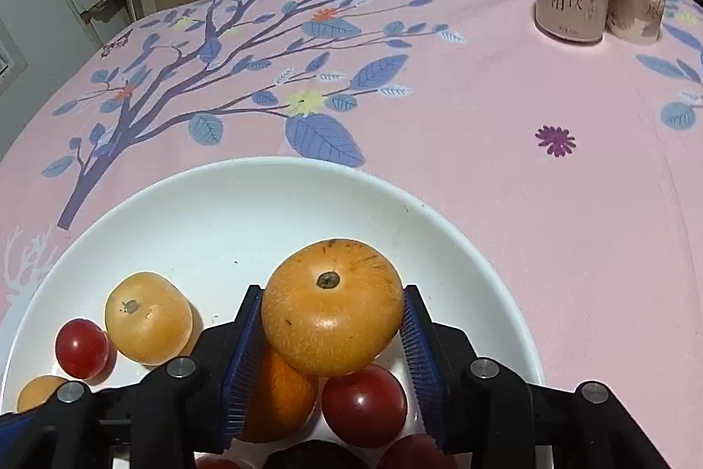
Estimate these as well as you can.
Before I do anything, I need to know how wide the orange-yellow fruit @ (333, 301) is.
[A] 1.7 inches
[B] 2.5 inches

A

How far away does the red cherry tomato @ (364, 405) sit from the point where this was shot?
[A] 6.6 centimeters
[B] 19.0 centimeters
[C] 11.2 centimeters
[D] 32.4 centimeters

C

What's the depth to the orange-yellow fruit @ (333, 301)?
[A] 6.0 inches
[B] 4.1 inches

B

